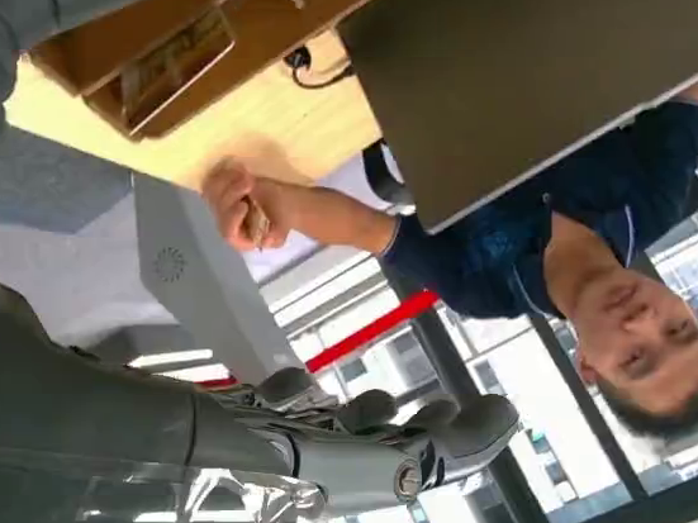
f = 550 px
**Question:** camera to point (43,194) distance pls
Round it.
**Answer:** Roughly 176 cm

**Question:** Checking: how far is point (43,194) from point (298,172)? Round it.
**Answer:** Roughly 139 cm

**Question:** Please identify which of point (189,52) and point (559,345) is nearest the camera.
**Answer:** Point (189,52)

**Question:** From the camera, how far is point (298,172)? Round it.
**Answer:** Roughly 70 cm

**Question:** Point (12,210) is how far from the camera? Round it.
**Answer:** Roughly 176 cm

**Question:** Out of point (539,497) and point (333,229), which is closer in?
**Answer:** Point (333,229)

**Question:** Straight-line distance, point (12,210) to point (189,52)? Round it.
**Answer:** Roughly 184 cm

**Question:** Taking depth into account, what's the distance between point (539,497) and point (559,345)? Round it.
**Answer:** Roughly 94 cm

